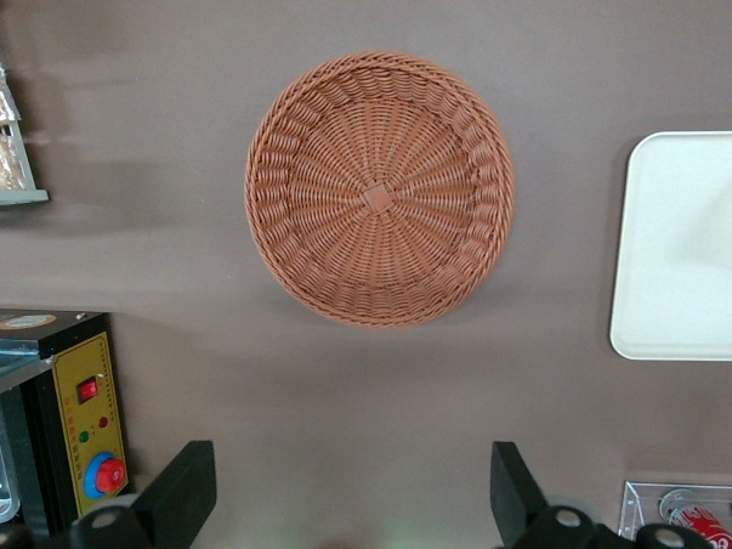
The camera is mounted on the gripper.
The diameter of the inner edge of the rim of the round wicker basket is 27.4cm.
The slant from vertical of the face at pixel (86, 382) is 3°.
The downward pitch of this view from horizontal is 77°.
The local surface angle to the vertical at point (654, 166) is 89°.
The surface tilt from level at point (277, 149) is 59°.
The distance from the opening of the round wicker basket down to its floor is 4.7cm.
